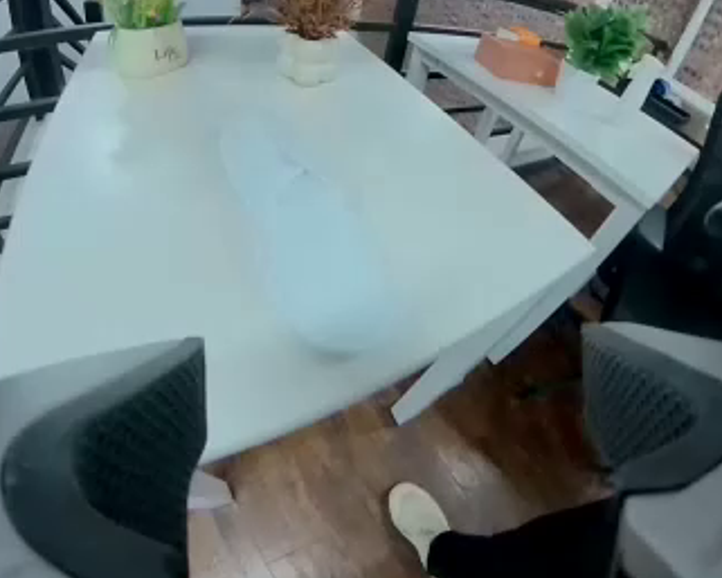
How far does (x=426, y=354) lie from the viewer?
0.927 ft

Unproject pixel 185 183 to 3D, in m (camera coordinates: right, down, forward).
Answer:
(-0.192, -0.103, 0.337)

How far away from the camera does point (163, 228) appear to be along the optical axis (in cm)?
30.1

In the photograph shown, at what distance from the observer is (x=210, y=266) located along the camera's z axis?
291 mm

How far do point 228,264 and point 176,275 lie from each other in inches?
1.77

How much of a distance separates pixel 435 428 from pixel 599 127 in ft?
3.139

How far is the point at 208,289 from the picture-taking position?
280mm

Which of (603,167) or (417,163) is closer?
(417,163)

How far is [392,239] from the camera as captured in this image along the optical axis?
1.134 feet

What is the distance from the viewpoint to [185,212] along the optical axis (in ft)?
1.036

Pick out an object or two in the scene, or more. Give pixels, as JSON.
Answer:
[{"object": "slipper", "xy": [307, 235]}]

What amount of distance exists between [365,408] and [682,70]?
3.620m

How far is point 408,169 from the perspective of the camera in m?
0.417

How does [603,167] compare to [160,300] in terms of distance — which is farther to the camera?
[603,167]

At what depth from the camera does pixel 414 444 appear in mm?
1000

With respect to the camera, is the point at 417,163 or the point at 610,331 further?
the point at 417,163

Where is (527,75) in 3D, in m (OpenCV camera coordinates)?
(0.452, -0.548, 0.714)

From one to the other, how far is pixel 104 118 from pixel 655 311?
1.194m
